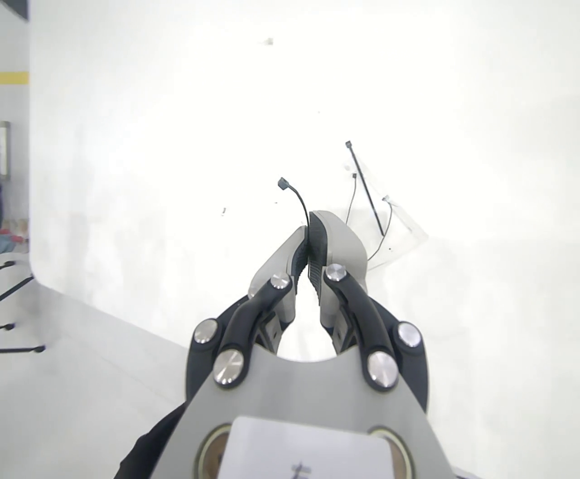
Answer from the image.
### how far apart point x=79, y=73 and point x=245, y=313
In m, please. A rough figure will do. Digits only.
0.54

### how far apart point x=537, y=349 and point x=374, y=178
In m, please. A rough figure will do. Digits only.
0.20

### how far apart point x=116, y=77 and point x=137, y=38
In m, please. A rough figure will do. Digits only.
0.07

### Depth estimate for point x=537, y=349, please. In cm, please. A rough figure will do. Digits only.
17

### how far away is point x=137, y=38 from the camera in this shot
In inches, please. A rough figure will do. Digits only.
12

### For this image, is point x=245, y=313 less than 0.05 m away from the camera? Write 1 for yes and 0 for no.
0

